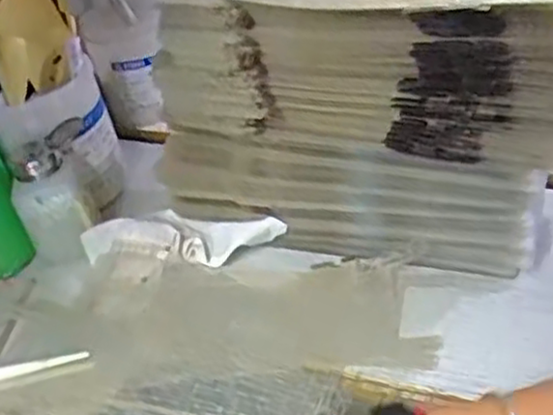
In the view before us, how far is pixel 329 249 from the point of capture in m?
0.616

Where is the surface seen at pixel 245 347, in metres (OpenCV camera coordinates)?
(-0.022, 0.105, 0.548)

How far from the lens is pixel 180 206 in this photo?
0.660 m

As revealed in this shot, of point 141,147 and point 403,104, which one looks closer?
point 403,104

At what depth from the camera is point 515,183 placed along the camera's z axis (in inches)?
19.64

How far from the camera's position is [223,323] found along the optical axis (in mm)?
573

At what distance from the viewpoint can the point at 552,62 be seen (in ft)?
1.352

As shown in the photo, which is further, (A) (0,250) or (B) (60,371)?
(A) (0,250)

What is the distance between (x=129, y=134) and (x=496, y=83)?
1.660ft

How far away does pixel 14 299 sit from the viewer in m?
0.640

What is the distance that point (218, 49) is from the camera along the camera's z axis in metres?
0.515

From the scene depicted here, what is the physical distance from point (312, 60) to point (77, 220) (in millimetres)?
274

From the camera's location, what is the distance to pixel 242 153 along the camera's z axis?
24.12 inches

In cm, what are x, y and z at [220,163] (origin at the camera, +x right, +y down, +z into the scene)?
(-4.7, -3.8, 62.9)

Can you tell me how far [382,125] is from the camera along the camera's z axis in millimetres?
519

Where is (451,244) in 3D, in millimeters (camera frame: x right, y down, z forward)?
(140, 29, 559)

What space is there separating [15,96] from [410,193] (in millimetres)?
351

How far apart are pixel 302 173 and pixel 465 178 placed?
0.448ft

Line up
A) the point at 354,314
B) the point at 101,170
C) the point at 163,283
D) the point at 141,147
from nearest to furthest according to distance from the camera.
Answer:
the point at 354,314 < the point at 163,283 < the point at 101,170 < the point at 141,147

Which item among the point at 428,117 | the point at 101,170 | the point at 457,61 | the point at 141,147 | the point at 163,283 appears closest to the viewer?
the point at 457,61

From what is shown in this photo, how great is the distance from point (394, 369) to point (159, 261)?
0.773 ft

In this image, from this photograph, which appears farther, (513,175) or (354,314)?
(354,314)

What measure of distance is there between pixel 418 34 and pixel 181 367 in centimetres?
29.8
